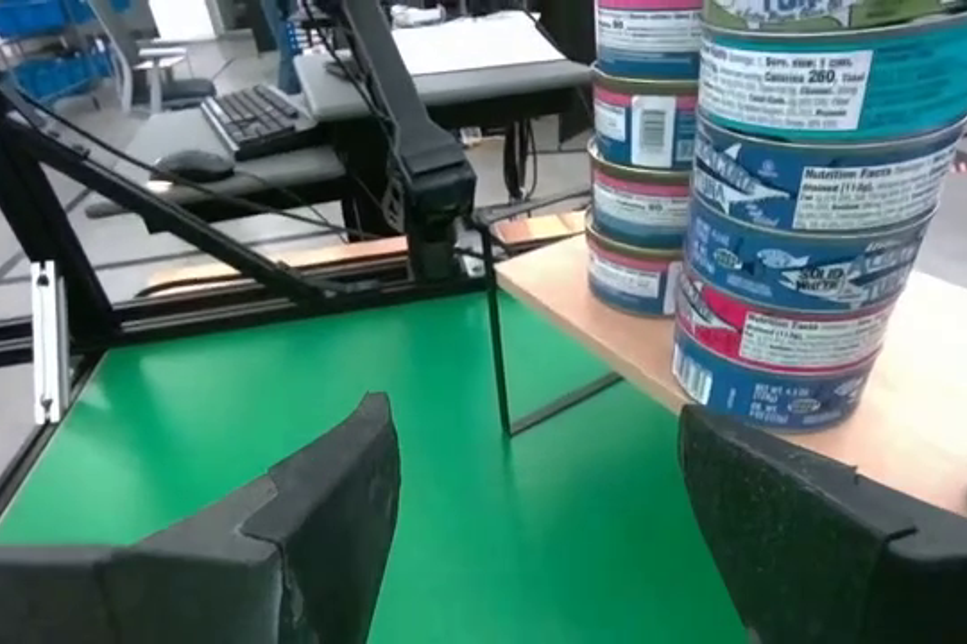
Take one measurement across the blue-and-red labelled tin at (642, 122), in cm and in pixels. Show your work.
True size ≈ 3.8 cm
Endpoints: (639, 165), (646, 82)
Apparent size = √((646 - 639)² + (165 - 82)²) = 83 px
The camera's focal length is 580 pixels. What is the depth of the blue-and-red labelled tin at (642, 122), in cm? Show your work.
Distance = focal length × true size / apparent size = 580 × 3.8 / 83 = 26.6 cm
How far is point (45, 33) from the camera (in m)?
4.244
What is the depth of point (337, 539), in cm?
7.4
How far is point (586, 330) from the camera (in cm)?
31.9
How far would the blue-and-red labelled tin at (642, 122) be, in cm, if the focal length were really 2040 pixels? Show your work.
Distance = focal length × true size / apparent size = 2040 × 3.8 / 83 = 93.4 cm
